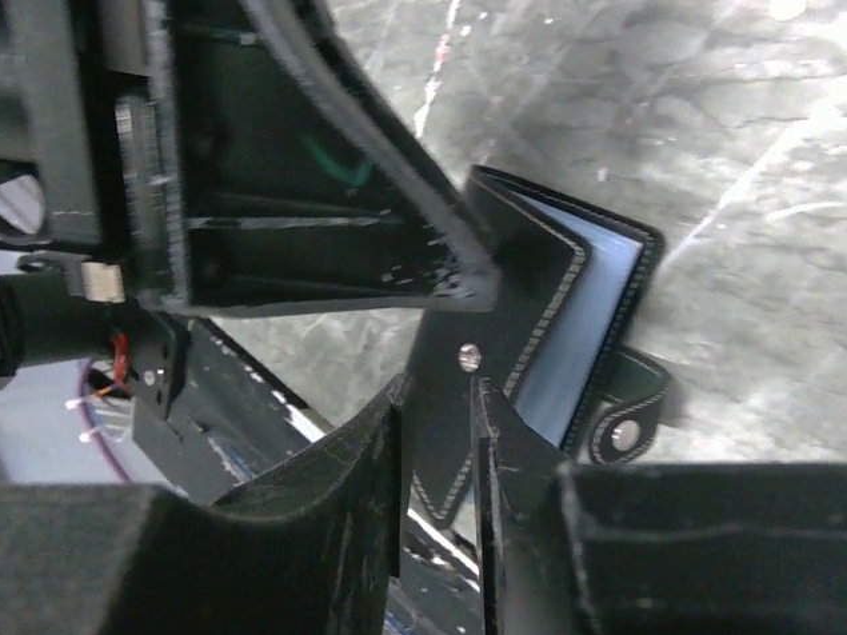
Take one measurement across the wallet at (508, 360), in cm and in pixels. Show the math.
Actual size ≈ 9.5 cm
Edge pixels: (419, 332), (660, 410)
Size in pixels = √((660 - 419)² + (410 - 332)²) = 253 px
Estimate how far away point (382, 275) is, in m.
0.155
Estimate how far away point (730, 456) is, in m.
0.184
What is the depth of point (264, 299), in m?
0.146
